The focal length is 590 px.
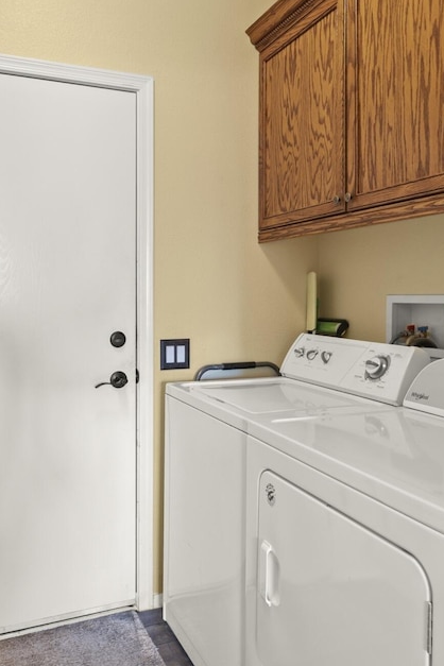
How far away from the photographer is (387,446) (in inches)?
51.0

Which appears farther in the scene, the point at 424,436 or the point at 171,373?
the point at 171,373

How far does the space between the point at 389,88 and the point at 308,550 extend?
1.22 metres

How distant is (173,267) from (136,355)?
0.37 meters

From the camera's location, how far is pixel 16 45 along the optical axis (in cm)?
197

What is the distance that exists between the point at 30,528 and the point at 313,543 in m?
1.25

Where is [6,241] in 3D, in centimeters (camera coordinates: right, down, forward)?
(-75, -32, 200)

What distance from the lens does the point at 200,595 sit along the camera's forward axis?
6.15ft

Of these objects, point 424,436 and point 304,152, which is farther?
point 304,152

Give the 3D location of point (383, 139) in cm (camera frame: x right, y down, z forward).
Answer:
(45, -54, 165)

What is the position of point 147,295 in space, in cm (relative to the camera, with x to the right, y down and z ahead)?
(-28, -14, 220)

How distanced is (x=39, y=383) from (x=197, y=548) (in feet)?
2.57

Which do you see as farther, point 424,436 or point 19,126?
point 19,126

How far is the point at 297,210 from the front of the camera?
2.09 metres

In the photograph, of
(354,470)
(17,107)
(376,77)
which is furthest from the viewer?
(17,107)

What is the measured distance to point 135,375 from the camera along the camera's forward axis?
7.27 feet

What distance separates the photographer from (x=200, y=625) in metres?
1.88

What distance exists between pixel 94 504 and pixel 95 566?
9.3 inches

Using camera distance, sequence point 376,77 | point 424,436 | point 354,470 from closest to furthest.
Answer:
point 354,470 → point 424,436 → point 376,77

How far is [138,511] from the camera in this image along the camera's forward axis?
7.41ft

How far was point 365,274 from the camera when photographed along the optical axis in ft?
7.50

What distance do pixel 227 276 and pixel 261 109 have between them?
68 cm

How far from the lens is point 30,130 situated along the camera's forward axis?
6.61 ft
